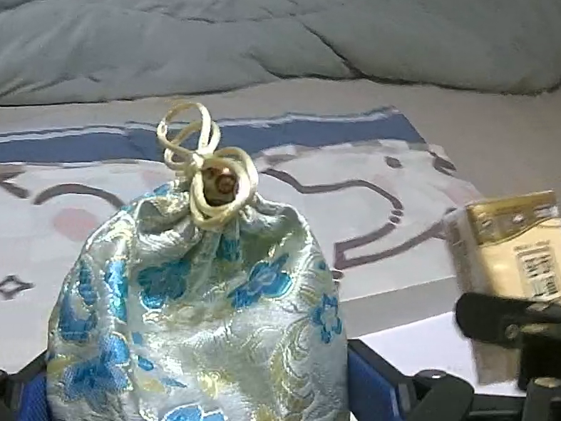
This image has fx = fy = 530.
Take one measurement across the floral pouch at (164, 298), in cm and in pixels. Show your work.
Physical size ≈ 6.7 cm
Edge pixels: (57, 301), (336, 294)
Apparent size = √((336 − 57)² + (301 − 294)²) = 279 px
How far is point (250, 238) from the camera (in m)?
0.127
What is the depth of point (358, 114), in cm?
76.9
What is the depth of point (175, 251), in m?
0.123
